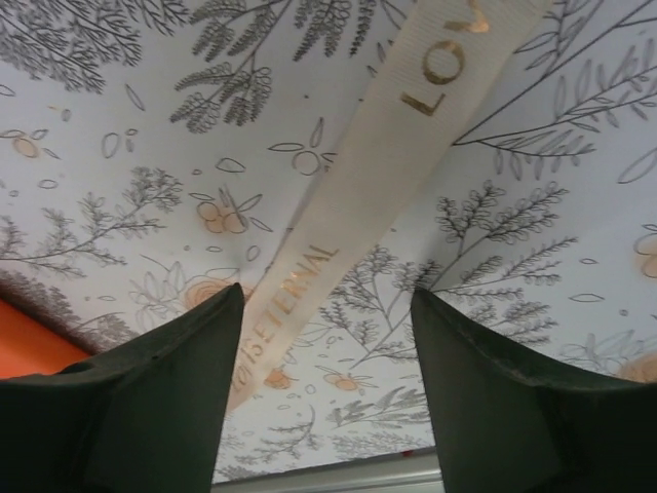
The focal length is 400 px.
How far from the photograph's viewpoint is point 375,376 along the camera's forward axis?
7.55 inches

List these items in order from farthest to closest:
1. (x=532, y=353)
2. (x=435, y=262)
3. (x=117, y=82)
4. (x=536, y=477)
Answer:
(x=435, y=262) > (x=117, y=82) > (x=532, y=353) > (x=536, y=477)

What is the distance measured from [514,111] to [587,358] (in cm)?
11.3

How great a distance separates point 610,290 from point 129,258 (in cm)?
17.6

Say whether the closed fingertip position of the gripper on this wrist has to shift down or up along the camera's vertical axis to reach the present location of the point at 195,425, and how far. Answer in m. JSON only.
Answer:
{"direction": "down", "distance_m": 0.025}

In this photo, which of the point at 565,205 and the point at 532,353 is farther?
the point at 565,205

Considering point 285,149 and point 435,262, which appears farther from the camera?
point 435,262

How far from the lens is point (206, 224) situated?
0.141 m

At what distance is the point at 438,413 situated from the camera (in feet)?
0.369

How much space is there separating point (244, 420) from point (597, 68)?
0.821 feet

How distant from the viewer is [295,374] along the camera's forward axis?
202mm

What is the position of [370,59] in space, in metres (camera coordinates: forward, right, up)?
(0.095, 0.009, 0.044)

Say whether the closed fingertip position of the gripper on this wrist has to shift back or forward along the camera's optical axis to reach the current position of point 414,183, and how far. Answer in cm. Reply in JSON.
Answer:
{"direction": "back", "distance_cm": 3.3}

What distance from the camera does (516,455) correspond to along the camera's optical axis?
6.7 cm

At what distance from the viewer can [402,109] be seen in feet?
0.335

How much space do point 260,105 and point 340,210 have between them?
0.039 metres

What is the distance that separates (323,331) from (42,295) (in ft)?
0.449

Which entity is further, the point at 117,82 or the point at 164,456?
the point at 117,82

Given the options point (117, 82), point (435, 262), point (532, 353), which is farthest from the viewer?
point (435, 262)

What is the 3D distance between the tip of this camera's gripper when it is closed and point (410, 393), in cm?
8.3

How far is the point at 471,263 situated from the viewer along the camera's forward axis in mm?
134

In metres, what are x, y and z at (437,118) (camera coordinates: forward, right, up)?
(0.102, 0.027, 0.032)

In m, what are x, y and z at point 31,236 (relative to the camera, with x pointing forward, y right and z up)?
(0.163, -0.122, 0.003)

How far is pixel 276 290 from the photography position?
0.160 meters

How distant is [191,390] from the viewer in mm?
96

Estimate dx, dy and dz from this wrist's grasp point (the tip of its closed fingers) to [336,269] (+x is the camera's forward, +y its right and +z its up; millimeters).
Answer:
(-3, 4, 10)

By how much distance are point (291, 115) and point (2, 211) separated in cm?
12.7
